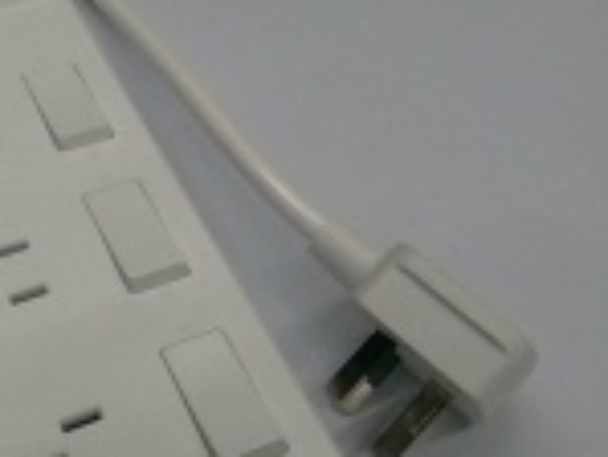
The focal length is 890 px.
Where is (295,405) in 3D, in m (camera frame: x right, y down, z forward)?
(-0.002, 0.034, 0.170)

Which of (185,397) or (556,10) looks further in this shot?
(556,10)

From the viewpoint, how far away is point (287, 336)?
0.210 metres

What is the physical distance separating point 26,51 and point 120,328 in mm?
90

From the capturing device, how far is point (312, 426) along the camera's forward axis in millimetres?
168

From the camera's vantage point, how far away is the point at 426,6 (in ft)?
0.966

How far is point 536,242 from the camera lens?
23.8 cm

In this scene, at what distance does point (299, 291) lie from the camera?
0.219 meters

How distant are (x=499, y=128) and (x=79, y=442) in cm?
15.7

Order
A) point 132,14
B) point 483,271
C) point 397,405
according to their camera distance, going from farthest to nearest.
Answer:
point 132,14 → point 483,271 → point 397,405

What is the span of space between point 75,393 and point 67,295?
0.076 ft

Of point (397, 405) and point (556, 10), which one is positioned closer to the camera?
point (397, 405)

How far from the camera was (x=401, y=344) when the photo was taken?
0.595ft

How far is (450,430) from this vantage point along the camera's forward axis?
0.199 m

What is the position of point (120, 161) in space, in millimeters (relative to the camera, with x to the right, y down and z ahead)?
(-43, -16, 204)

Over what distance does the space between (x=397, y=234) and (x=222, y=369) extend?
0.077 m

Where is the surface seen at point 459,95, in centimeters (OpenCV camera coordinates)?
(4.4, -3.9, 26.9)

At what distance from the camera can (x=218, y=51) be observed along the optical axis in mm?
269

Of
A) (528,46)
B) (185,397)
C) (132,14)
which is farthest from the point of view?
(528,46)

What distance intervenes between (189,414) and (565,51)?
18.3cm

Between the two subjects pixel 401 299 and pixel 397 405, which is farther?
pixel 397 405

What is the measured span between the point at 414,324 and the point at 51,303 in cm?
7.3

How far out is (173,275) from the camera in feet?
0.606
